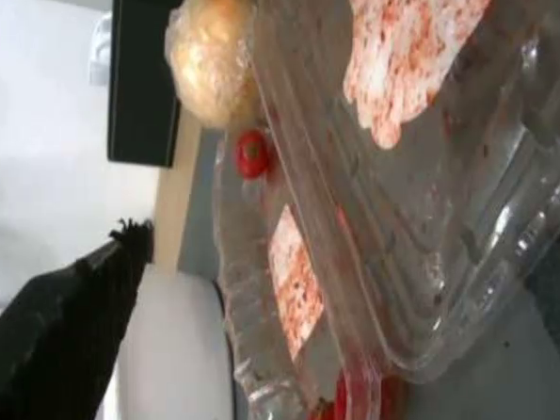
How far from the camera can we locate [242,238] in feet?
1.042

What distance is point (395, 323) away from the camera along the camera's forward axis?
0.579ft

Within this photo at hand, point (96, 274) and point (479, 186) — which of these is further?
point (479, 186)

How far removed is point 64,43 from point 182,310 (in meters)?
0.531

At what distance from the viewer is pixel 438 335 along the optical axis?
15.6 cm

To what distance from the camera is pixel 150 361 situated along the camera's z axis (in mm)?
350

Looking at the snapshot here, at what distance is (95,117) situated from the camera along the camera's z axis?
84.4 centimetres

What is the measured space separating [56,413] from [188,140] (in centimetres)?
55.7

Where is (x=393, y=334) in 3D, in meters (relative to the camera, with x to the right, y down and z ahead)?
(0.045, 0.036, 0.176)

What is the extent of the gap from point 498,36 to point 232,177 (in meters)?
0.239

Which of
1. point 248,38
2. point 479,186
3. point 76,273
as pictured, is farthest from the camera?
point 248,38

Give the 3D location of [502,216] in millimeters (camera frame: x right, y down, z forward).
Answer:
(66, 1, 133)

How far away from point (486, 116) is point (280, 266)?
6.03 inches

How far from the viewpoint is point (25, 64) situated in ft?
2.533

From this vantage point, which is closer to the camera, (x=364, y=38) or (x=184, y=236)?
(x=364, y=38)

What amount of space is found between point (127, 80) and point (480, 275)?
0.605 metres

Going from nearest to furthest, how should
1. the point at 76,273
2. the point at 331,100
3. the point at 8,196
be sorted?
the point at 76,273 < the point at 331,100 < the point at 8,196

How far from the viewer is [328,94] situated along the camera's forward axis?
0.238m

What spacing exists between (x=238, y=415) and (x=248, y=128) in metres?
0.168

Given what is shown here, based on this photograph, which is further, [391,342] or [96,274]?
[391,342]

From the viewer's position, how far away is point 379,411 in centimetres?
17.7

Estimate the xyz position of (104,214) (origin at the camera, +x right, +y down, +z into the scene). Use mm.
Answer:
(-356, 7, 952)

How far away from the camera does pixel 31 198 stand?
89.9 centimetres
